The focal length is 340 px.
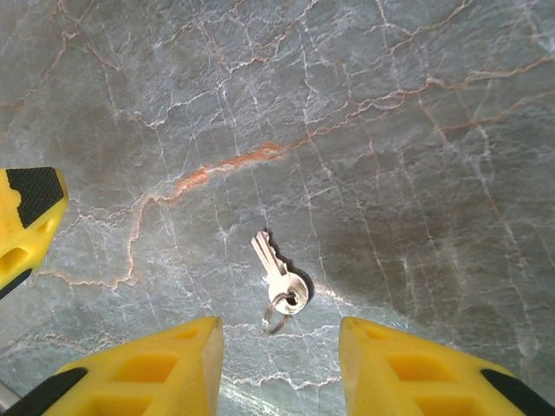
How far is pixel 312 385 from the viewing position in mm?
122

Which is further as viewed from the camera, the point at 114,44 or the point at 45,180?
the point at 114,44

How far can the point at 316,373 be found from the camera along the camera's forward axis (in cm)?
12.1

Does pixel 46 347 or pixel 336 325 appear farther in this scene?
pixel 46 347

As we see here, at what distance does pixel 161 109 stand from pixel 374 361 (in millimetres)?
123

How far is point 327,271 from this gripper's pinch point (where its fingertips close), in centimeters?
2.8

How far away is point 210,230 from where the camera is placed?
0.136 metres

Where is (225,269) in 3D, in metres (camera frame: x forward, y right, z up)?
(0.135, -0.022, -0.026)

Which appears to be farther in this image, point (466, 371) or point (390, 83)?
point (390, 83)

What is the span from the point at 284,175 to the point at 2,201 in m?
0.096

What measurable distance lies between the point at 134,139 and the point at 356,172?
0.103m

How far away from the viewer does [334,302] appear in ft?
0.372

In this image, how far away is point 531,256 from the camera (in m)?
0.085

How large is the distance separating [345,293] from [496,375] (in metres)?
0.053

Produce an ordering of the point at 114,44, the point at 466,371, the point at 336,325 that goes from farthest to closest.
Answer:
the point at 114,44
the point at 336,325
the point at 466,371

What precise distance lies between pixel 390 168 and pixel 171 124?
0.090 metres

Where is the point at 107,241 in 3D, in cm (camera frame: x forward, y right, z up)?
(17.2, -8.8, -1.8)

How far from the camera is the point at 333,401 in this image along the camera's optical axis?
0.389 feet

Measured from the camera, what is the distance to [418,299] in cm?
10.0

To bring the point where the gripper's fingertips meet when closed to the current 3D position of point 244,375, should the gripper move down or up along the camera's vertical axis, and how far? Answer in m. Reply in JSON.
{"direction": "down", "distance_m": 0.034}

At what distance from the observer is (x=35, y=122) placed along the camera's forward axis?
0.190m

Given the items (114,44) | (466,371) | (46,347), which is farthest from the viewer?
(46,347)

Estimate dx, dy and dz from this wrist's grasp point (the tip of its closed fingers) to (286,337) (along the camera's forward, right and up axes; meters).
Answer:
(0.032, 0.002, -0.014)

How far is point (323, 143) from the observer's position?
0.108 metres

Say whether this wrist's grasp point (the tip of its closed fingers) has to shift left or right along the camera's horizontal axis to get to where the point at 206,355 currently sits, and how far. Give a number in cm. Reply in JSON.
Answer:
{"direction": "left", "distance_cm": 1.7}

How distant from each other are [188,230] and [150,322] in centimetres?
5.6

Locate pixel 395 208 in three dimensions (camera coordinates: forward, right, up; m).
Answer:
(0.100, 0.034, -0.001)
